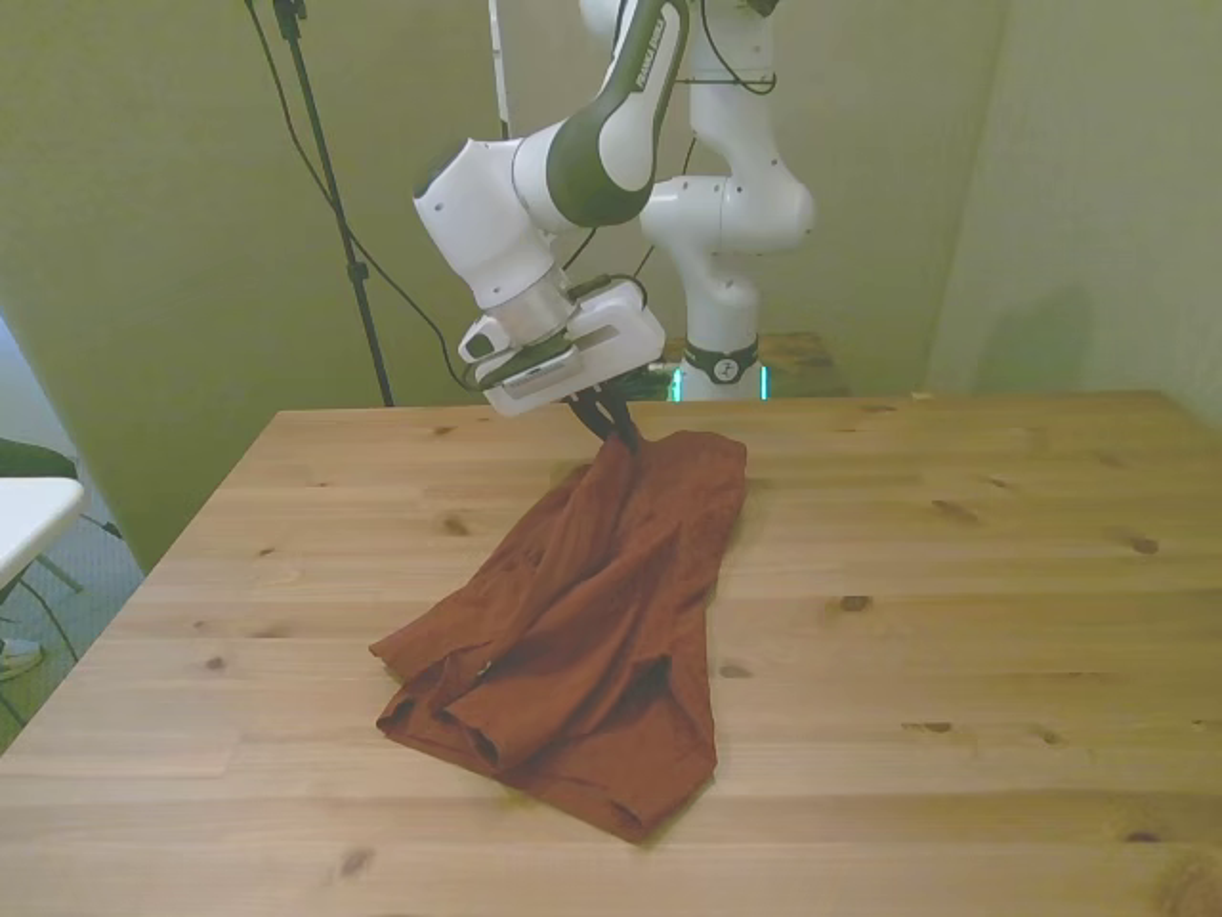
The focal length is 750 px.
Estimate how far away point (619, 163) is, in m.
0.627
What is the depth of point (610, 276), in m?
0.700
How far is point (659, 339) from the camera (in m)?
0.729
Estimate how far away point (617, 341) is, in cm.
72.5
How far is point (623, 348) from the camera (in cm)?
72.9
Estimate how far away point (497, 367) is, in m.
0.772
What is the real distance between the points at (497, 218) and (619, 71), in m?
0.163
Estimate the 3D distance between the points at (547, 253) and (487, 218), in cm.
7.2
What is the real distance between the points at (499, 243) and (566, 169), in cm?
8.9
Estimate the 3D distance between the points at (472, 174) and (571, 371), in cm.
20.8
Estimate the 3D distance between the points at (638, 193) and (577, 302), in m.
0.122
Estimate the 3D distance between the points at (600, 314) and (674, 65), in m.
0.233
